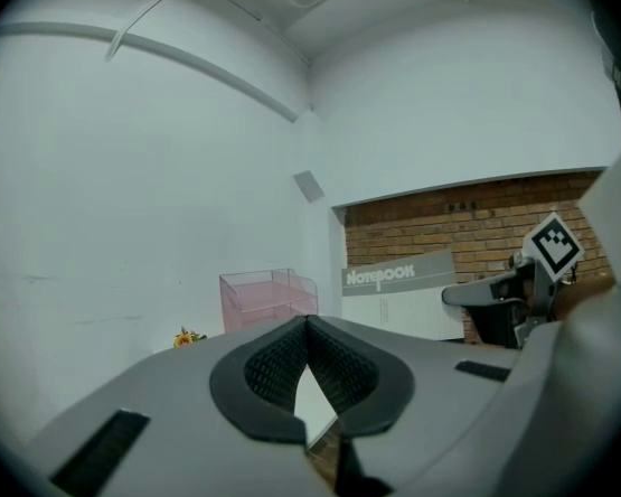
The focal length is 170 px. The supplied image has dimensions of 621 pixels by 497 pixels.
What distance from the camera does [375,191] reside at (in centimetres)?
92.5

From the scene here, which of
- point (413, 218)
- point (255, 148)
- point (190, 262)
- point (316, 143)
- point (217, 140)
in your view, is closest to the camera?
point (190, 262)

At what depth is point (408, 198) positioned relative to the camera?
93.9 cm

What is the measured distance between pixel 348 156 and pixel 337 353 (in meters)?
1.163

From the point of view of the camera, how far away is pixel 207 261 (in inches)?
25.40

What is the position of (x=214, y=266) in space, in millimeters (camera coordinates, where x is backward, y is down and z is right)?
(-665, 83, -414)

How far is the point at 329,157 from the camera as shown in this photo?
43.02 inches

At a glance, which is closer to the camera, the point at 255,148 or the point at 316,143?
the point at 255,148

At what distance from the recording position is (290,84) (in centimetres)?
96.9

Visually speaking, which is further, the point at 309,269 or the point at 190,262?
the point at 309,269

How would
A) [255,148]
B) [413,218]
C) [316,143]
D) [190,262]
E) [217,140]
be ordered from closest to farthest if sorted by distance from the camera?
1. [190,262]
2. [217,140]
3. [255,148]
4. [413,218]
5. [316,143]

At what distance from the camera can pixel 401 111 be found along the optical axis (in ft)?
2.521

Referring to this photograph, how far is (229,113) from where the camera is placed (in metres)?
0.695

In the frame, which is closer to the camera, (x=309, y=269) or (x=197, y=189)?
(x=197, y=189)

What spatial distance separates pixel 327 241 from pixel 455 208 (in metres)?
0.802

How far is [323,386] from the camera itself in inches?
3.52

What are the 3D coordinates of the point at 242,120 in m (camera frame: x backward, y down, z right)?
(-0.758, -0.719, -0.381)

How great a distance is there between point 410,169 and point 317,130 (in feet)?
2.295

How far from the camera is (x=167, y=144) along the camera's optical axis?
48.8 cm

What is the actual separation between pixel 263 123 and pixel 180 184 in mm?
653

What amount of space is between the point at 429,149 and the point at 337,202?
0.629 meters

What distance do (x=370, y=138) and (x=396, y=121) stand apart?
190 millimetres

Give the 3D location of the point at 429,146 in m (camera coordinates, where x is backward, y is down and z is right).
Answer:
(-0.714, -0.544, 0.647)
